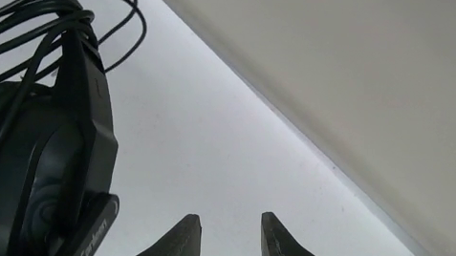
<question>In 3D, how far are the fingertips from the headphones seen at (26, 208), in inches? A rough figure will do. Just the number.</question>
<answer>3</answer>
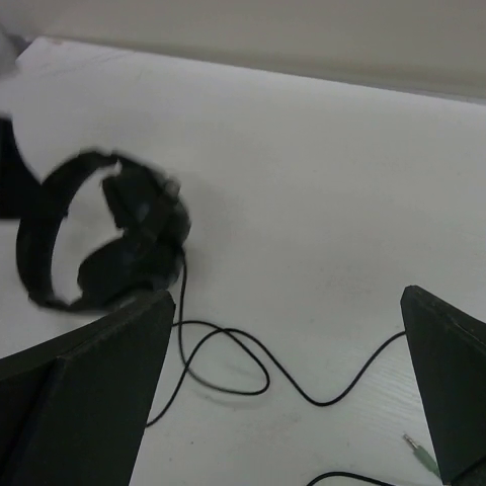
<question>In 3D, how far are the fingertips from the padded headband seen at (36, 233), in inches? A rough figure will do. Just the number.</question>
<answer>14</answer>
